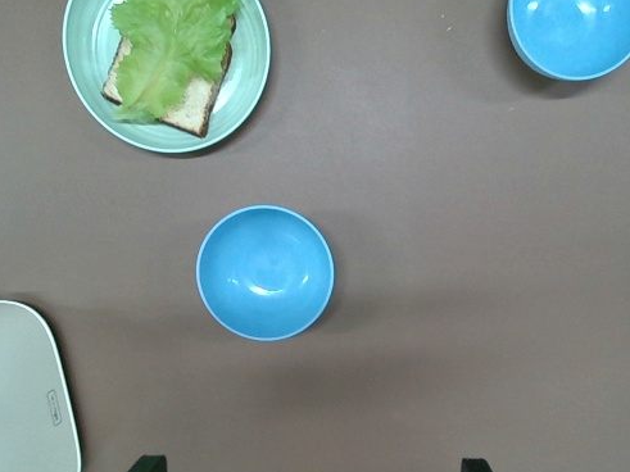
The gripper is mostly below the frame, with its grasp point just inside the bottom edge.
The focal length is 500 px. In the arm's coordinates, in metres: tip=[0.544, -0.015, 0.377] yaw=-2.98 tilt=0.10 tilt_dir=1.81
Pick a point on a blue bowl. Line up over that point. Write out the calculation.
Blue bowl: pixel (264, 272)
Going straight down, the gripper lands at: (334, 281)
Offset right in the picture: about -0.074 m
Offset up in the picture: about 0.003 m
Picture right, in the arm's axes = (cos(yaw), sin(yaw)) = (cos(-2.98), sin(-2.98)) = (-0.987, -0.161)
Picture up, in the arm's axes = (-sin(yaw), cos(yaw)) = (0.161, -0.987)
Move = offset right * picture right + offset up * picture up = -0.074 * (-0.987, -0.161) + 0.003 * (0.161, -0.987) = (0.074, 0.009) m
Target = tip + move = (0.544, -0.015) + (0.074, 0.009) = (0.618, -0.006) m
Length of the move = sqrt(0.074^2 + 0.009^2) = 0.075 m
Lined up before moving (within 0.02 m)? 0.075 >= 0.02, so no
